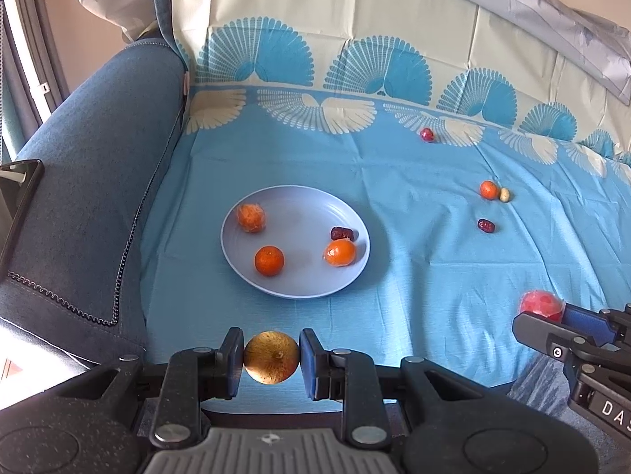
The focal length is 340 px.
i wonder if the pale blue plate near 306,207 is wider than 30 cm no
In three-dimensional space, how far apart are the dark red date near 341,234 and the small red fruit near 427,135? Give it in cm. 37.5 cm
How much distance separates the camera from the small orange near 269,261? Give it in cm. 41.0 cm
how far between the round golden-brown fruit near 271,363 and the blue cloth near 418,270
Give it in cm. 36.4 cm
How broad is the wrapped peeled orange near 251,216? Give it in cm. 4.1 cm
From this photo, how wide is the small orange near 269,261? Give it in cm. 3.7 cm
